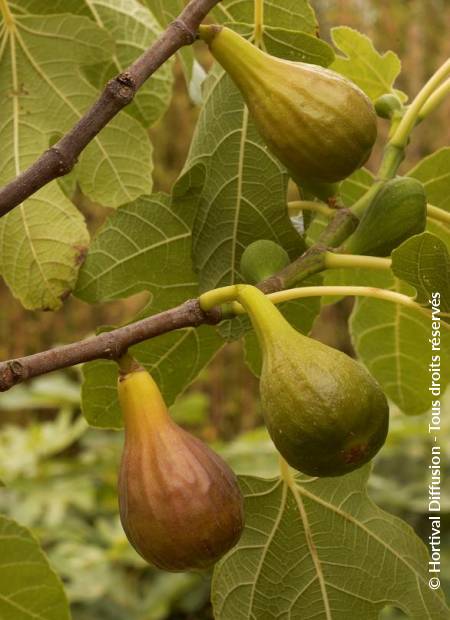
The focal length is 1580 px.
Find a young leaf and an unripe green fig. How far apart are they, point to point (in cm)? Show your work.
Young leaf: at (365, 63), depth ~ 72.1 cm
Unripe green fig: at (172, 485), depth ~ 51.1 cm
Difference in the image plane ~ 18.8 cm
Depth difference = 72.1 - 51.1 = 21.0 cm
Straight-line distance = sqrt(difference in the image plane**2 + depth difference**2) = sqrt(18.8**2 + 21.0**2) = 28.2 cm
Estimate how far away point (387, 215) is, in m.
0.572
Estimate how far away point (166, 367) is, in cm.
67.0
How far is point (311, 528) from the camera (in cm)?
65.0
